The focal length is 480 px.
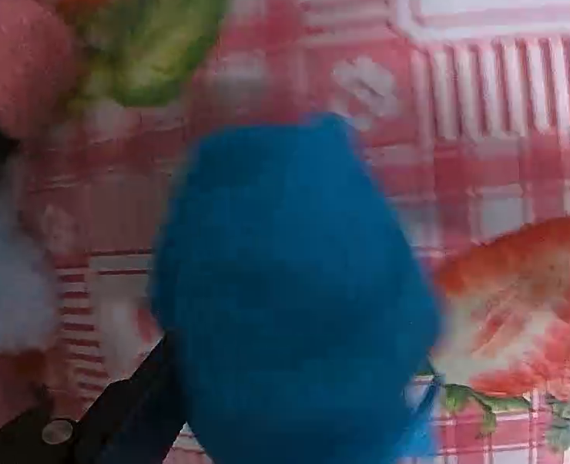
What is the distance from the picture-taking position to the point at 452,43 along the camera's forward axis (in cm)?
11.2

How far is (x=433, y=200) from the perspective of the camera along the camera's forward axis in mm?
122

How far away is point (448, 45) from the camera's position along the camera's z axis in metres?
0.11

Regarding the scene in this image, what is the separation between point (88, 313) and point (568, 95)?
0.18 metres

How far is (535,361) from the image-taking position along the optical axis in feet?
0.39

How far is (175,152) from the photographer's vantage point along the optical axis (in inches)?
5.76

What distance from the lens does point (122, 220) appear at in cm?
15.9

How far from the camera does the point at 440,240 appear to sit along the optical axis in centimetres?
12.3

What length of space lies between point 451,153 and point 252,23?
0.07 metres

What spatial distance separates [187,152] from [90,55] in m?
0.06

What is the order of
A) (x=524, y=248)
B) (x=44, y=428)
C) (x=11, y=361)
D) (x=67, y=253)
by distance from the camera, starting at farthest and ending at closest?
(x=11, y=361) > (x=67, y=253) > (x=524, y=248) > (x=44, y=428)

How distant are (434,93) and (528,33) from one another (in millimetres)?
30

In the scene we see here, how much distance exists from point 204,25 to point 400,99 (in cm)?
6.5

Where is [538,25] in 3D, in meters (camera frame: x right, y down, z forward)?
(0.064, -0.054, 0.102)

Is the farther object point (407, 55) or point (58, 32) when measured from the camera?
point (58, 32)

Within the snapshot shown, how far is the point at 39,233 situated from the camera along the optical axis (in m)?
0.18

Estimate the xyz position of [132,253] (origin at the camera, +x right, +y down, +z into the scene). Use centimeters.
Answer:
(-5.4, 0.8, 16.0)

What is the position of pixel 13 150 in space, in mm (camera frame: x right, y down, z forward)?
(-109, -28, 164)

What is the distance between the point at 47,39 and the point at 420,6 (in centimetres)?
12.5

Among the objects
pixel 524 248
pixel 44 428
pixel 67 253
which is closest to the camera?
pixel 44 428

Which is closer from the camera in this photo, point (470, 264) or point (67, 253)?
point (470, 264)

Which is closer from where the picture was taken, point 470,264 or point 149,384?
point 149,384

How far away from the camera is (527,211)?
113mm
